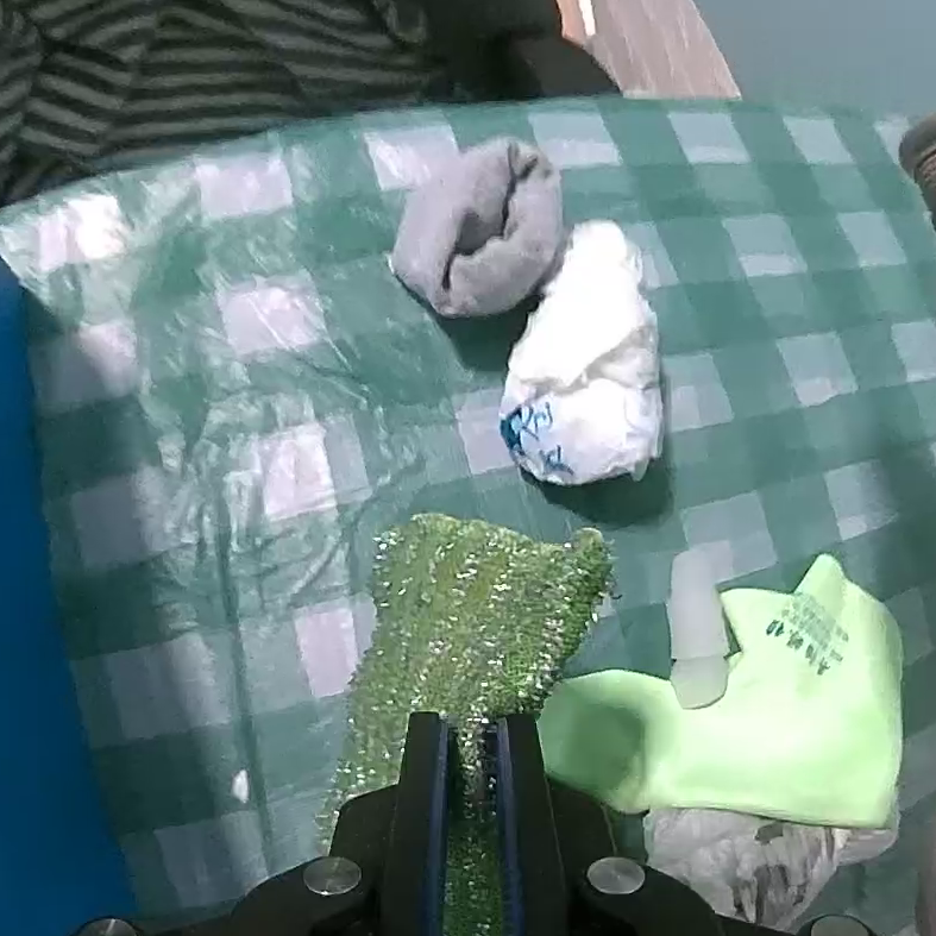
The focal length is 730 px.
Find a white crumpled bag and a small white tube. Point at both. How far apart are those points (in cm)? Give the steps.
White crumpled bag: at (588, 372), depth: about 21.5 cm
Small white tube: at (701, 636), depth: about 23.8 cm
Difference across the image: about 9.4 cm
Depth difference = 23.8 - 21.5 = 2.3 cm
Straight-line distance = sqrt(difference across the image^2 + depth difference^2) = sqrt(9.4^2 + 2.3^2) = 9.7 cm
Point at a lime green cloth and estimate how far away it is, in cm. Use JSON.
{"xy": [778, 708], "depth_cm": 24.1}
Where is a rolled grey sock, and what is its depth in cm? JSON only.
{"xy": [487, 230], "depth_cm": 21.9}
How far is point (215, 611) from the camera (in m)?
0.23
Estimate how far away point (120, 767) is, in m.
0.22
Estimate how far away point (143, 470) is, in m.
0.23
